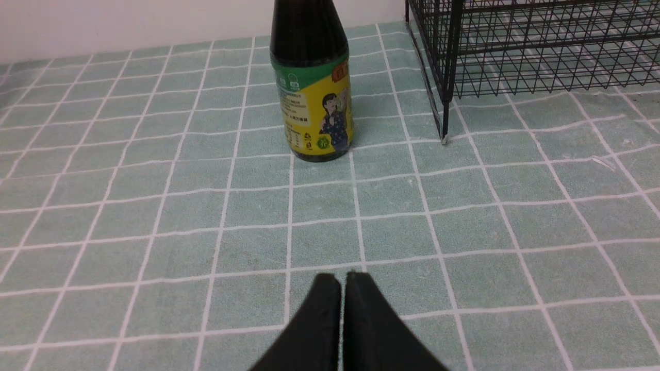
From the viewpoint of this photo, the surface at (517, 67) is 0.457 metres away.
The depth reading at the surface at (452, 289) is 0.276 metres.
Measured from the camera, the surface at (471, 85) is 0.440 metres away.
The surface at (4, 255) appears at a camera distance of 0.323 metres.
